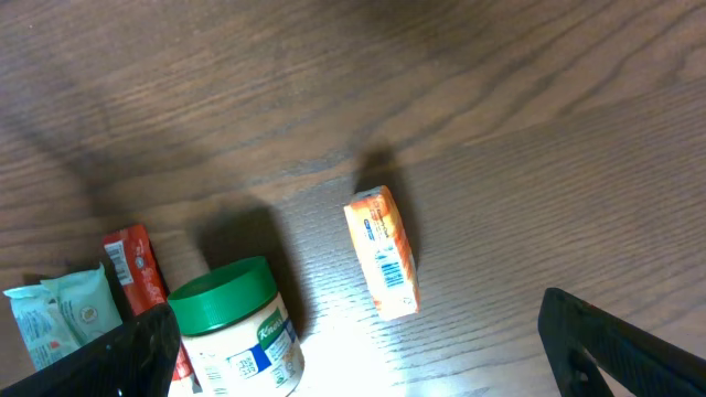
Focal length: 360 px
If the robot picked up the orange box at pixel column 376, row 227, it would carry it to the red pack by moving it to the left in the frame.
Direction to move the gripper sideways, away from the jar: right.
The vertical direction in the picture that takes the jar to the orange box at pixel column 376, row 227 is up.
